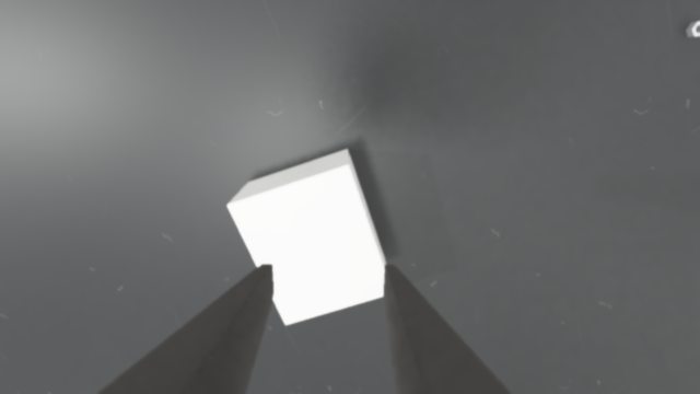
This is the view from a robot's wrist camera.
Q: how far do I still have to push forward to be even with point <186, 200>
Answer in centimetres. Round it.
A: Approx. 17 centimeters
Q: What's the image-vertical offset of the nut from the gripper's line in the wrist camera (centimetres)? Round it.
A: 11 centimeters up
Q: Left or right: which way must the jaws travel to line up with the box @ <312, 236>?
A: Left
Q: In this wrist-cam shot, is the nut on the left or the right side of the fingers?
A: Right
